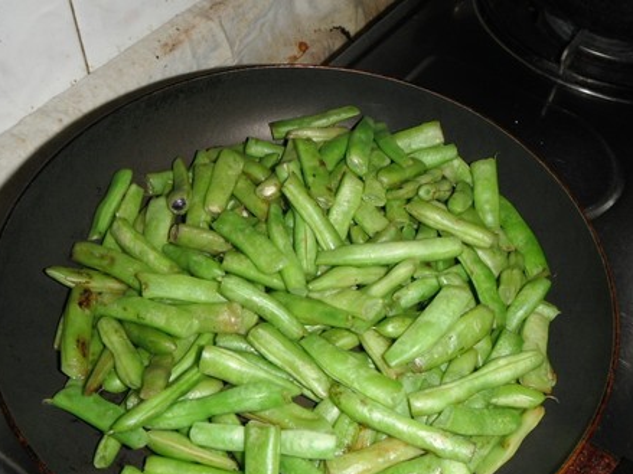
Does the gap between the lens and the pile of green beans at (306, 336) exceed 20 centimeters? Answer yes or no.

Yes

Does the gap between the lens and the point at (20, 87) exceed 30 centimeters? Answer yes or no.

Yes

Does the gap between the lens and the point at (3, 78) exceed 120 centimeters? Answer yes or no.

No

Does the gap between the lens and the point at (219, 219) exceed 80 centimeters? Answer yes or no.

No

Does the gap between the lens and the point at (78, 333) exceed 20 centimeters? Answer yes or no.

Yes

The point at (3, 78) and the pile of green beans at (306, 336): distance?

Around 23.2 centimeters, point to point.

